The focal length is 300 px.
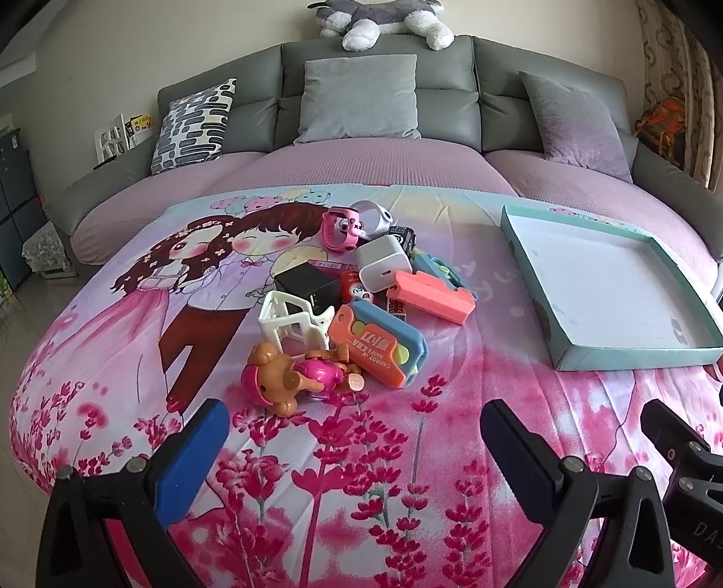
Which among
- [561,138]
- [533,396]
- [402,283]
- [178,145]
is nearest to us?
[533,396]

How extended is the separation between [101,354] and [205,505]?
0.691ft

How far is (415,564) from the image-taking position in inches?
3.83

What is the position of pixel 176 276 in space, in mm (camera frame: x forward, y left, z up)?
(311, 226, 26)

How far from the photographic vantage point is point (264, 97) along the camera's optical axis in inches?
39.58

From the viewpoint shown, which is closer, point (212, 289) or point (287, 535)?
point (287, 535)

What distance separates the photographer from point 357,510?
0.409 ft

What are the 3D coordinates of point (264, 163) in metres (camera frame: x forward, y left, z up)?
(0.727, 0.262, 0.364)

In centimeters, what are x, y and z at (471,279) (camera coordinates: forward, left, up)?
(28.0, -10.9, 1.5)

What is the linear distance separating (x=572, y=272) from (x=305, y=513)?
34.3cm

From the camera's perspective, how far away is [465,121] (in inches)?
35.30

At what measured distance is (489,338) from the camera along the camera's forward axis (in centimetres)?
21.7

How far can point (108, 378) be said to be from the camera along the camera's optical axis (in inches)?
7.52

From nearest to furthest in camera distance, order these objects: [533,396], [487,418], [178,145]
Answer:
[487,418]
[533,396]
[178,145]

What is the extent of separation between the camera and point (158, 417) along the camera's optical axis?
169 mm

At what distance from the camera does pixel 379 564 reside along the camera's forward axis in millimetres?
99

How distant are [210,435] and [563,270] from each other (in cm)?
35.1

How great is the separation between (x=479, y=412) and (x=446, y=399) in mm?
24

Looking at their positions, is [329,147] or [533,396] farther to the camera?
[329,147]

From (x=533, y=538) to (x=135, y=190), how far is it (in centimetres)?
132.2

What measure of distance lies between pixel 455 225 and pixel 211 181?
0.708 metres

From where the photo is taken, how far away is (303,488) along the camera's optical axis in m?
0.136

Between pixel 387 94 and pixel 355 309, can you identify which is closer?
pixel 355 309
